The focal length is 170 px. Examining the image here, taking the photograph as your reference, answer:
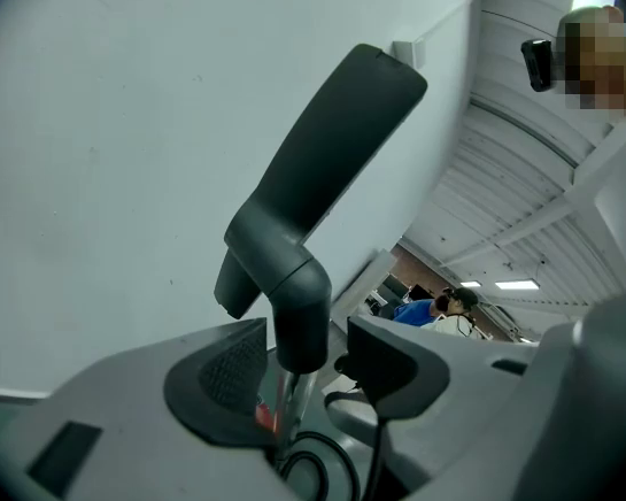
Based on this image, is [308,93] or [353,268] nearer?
[308,93]

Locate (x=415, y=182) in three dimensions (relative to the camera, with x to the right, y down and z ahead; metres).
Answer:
(0.634, -0.415, 0.931)

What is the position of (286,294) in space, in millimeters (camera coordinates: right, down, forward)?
(-13, 22, 83)

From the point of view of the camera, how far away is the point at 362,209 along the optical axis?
62.8 cm

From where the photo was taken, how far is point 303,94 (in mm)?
204

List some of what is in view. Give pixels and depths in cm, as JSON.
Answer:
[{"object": "nozzle", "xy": [329, 162], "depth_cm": 7.5}]

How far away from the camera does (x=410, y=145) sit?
0.57 meters

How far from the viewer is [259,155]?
0.23 meters

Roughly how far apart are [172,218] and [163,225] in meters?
0.02

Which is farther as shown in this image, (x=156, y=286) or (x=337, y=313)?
(x=337, y=313)

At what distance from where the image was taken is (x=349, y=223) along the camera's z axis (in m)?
0.62

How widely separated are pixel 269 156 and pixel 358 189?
13.62 inches

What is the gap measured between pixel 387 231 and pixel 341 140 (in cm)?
122.4

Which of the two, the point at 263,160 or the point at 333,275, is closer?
the point at 263,160

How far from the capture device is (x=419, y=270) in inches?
220.61

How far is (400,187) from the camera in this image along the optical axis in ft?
2.60

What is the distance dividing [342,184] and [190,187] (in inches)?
8.57

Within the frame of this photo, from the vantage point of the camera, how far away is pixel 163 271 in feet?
0.77
